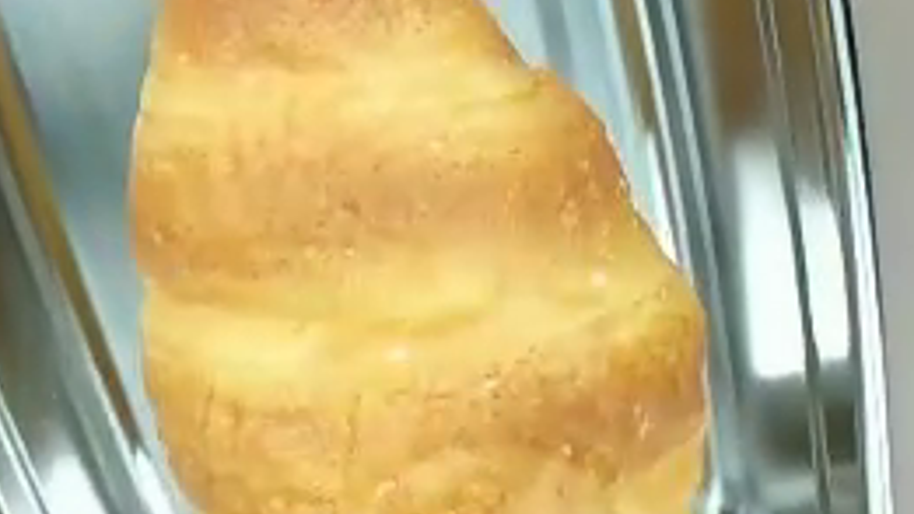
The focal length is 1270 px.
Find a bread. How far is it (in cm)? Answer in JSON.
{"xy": [425, 330], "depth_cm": 10.5}
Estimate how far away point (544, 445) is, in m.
0.106
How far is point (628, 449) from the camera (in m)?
0.111
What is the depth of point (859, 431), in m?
0.184
